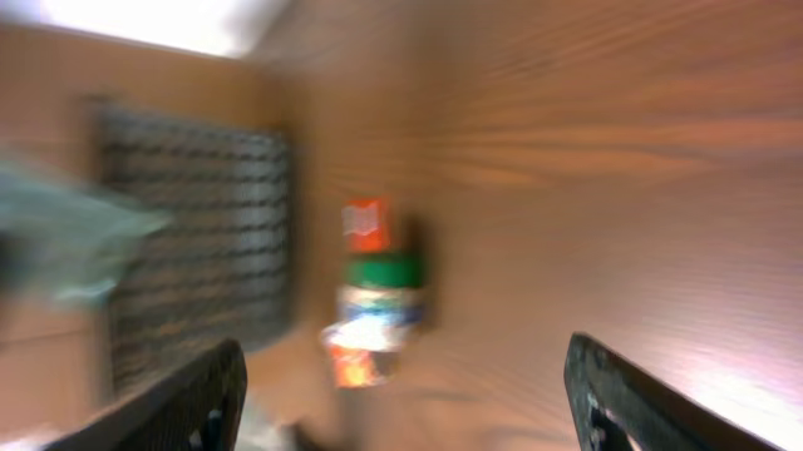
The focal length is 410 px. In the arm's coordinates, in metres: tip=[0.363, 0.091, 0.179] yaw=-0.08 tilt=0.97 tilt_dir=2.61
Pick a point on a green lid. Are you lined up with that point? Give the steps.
Green lid: pixel (378, 269)
Spot straight below the gripper: (692, 278)
Gap right in the image ≈ -0.227 m
Gap up in the image ≈ -0.024 m, after correcting for the viewing angle (in raw pixels, the point is above the landing spot)
Image right, in the arm's axes = (cos(yaw), sin(yaw)) = (cos(-0.08), sin(-0.08)) = (0.997, -0.080)
Image up, in the arm's axes = (-sin(yaw), cos(yaw)) = (0.080, 0.997)
Move = gap right × image right + gap up × image up = -0.227 × (0.997, -0.080) + (-0.024) × (0.080, 0.997) = (-0.228, -0.006) m
New position = tip + move = (0.363, 0.091) + (-0.228, -0.006) = (0.135, 0.085) m
Length of the move = √((-0.228)² + (-0.006)²) = 0.228 m
Lined up (within 0.02 m)? 0.228 ≥ 0.02, so no
